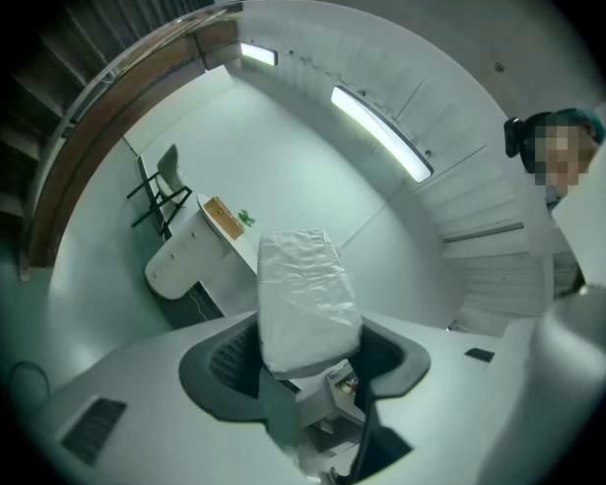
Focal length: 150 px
[INFO] distance between point <272, 370> and the tissue pack @ <303, 298>: 0.05 m.
[INFO] point <242, 257>/the tissue pack @ <303, 298> farther from lens: Point <242, 257>.
[INFO] point <198, 145> ↔ point <249, 206> distance: 1.30 m.
[INFO] depth at point <369, 179>: 1.64 m.
[INFO] distance camera to point <272, 370>: 0.07 m.
[INFO] measured depth of point <334, 353>: 0.08 m.
[INFO] point <198, 145> observed depth: 1.60 m.
